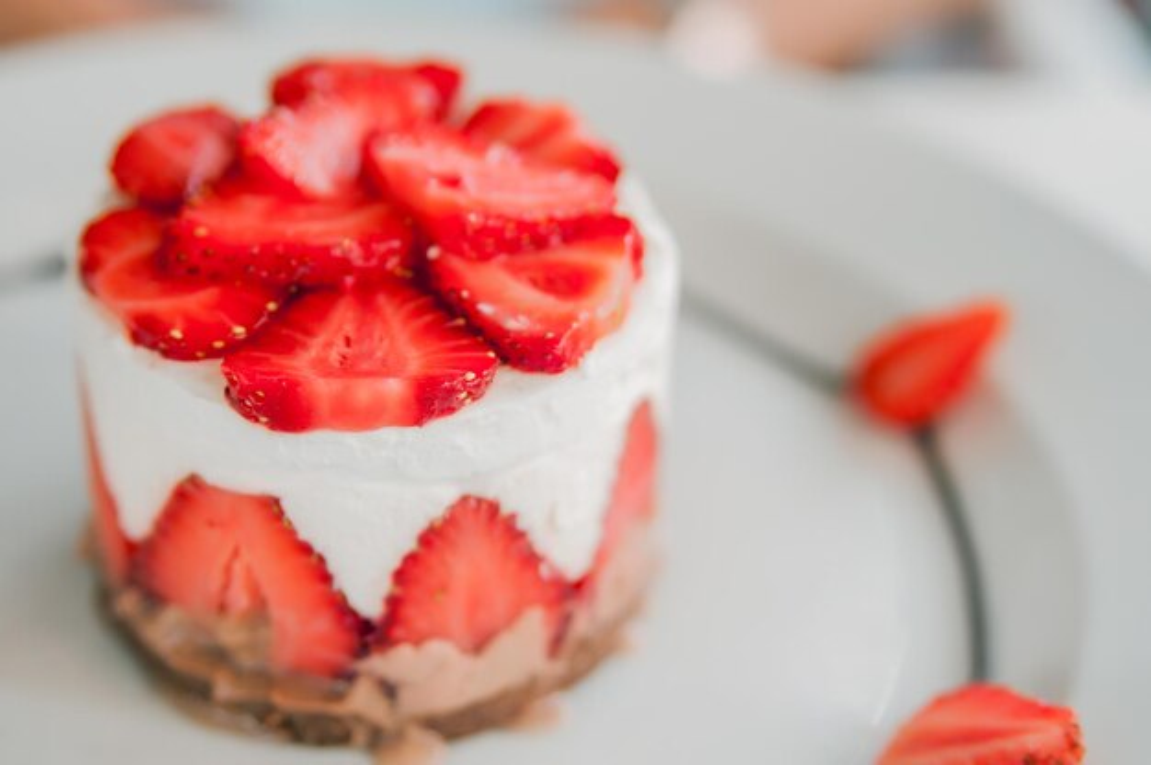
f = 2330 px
Exceeds 4.3cm in width: the round dessert?
Yes

Length of the red strawberry at (x=359, y=363)? Measure in cm. A rough figure will do. Leave out the unit.
3

How far from the camera would you say the round dessert is? Measure in cm. A rough figure will do. Leave out the unit.
30

